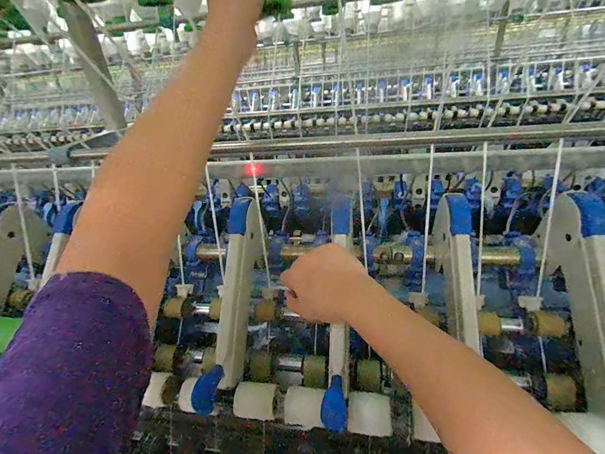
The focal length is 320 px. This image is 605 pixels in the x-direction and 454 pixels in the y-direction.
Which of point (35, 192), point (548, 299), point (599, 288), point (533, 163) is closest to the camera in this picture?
point (599, 288)

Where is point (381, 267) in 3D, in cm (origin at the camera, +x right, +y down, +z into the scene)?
(11.5, 5.8, 46.0)

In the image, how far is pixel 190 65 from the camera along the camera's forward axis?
0.291 m

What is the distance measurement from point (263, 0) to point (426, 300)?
40.0 centimetres

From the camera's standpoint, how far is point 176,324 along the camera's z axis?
47.8cm

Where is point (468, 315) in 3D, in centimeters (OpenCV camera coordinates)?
(18.0, 9.6, 34.2)

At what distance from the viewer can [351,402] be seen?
1.194 feet

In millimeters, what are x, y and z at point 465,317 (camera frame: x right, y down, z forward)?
(177, 98, 343)

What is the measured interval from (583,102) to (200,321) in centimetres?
76.0

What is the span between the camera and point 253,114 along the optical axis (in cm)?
63.1

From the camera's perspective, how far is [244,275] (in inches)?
16.61

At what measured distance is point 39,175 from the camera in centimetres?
61.1

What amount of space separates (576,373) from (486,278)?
0.146m

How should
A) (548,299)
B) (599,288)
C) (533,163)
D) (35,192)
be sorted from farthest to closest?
(35,192) > (533,163) > (548,299) > (599,288)

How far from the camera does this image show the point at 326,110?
0.653m

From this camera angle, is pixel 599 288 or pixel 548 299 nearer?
pixel 599 288

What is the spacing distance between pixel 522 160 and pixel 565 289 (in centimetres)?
17.9

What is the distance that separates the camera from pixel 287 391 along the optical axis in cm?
42.5

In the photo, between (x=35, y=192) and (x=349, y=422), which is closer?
(x=349, y=422)

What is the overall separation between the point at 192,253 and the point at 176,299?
0.250 ft

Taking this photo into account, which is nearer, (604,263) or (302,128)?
(604,263)

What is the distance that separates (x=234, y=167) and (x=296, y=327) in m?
0.275

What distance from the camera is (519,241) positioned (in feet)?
1.429
